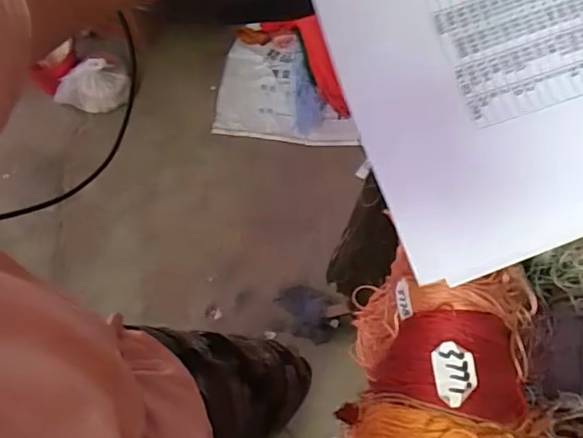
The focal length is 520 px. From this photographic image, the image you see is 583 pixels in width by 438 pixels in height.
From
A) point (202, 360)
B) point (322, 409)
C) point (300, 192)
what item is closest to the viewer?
point (202, 360)

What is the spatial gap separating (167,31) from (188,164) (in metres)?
0.53

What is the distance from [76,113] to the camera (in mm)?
1567

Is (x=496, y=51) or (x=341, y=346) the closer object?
(x=496, y=51)

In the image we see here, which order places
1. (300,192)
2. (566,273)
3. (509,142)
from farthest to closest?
(300,192) → (566,273) → (509,142)

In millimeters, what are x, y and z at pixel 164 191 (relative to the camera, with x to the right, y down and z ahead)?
(-357, -78, 1465)

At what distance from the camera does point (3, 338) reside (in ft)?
0.82

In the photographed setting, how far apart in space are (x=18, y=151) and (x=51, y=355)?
1428mm

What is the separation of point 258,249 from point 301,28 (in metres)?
0.67

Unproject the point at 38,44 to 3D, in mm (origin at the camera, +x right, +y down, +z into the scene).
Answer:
(-157, -108, 325)

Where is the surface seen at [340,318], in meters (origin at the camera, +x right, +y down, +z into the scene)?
(0.116, 0.236, 1.244)

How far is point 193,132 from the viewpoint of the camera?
5.076 ft

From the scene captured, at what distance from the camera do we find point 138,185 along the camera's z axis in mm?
1469

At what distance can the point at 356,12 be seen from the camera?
1.081ft

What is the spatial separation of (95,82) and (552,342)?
4.397 feet

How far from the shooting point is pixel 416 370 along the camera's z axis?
0.916ft

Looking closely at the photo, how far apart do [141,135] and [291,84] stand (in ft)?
1.56

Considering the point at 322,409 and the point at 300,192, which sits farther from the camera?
the point at 300,192

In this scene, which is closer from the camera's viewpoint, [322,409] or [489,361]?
[489,361]

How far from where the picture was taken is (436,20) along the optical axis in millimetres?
327

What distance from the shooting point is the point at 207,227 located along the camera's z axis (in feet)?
4.68

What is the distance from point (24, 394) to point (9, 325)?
0.112 feet

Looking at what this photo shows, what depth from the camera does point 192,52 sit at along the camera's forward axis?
1.75 m
